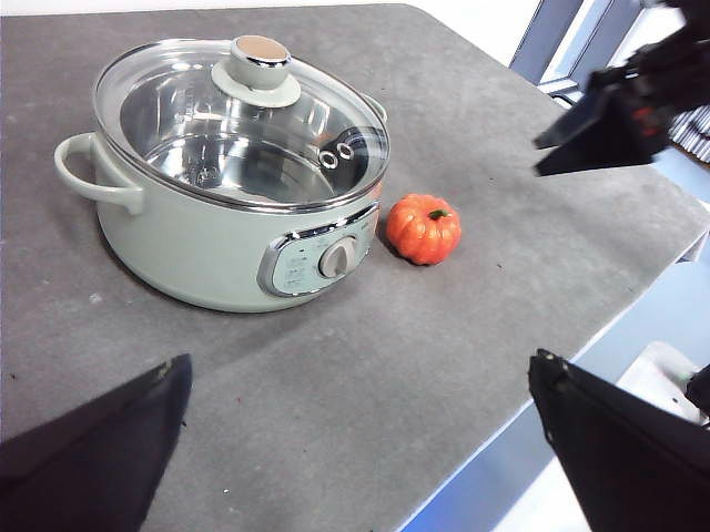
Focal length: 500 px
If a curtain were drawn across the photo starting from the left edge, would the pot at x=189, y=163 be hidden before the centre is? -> Yes
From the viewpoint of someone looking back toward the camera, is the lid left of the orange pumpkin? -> No
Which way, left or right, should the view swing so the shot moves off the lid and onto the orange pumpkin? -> Right
